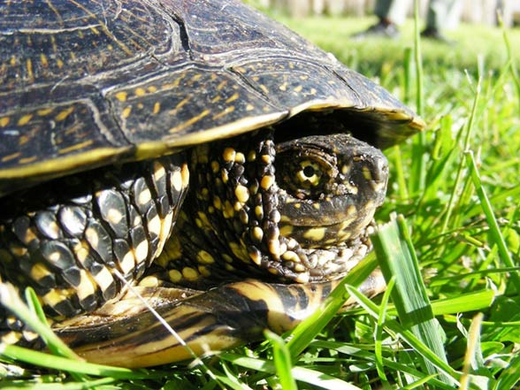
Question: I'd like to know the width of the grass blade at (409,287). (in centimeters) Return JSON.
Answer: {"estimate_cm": 0.7}

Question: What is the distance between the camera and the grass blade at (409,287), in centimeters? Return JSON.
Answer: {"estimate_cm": 19.9}

